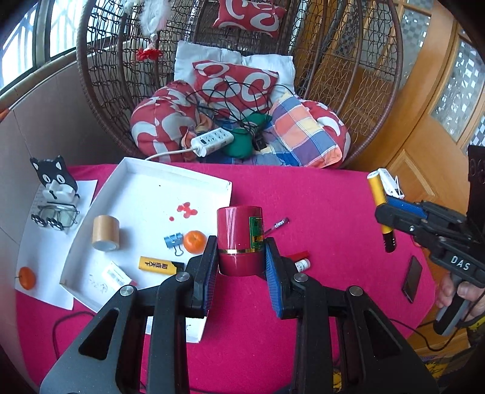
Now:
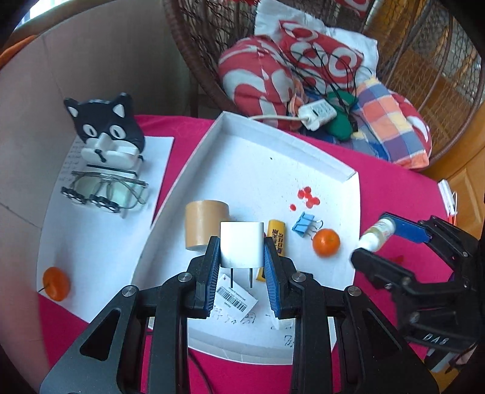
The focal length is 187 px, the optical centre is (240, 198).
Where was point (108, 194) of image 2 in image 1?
[58, 219]
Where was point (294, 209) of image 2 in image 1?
[172, 220]
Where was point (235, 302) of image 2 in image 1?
[117, 280]
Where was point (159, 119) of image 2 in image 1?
[90, 168]
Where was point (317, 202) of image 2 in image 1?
[195, 213]
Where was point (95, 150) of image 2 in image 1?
[50, 191]
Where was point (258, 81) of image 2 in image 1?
[151, 128]
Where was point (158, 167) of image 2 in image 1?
[87, 201]
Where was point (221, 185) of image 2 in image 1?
[122, 209]
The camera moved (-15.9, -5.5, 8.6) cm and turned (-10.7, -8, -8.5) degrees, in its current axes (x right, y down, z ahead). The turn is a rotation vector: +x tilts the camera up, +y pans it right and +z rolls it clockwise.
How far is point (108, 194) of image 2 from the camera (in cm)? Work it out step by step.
Same point in image 1: (58, 219)
Lens distortion: too large to triangulate
Depth by eye ≈ 20.9 cm
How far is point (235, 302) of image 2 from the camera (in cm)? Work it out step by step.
Same point in image 1: (117, 280)
Lens distortion: too large to triangulate
Depth by eye ≈ 17.2 cm
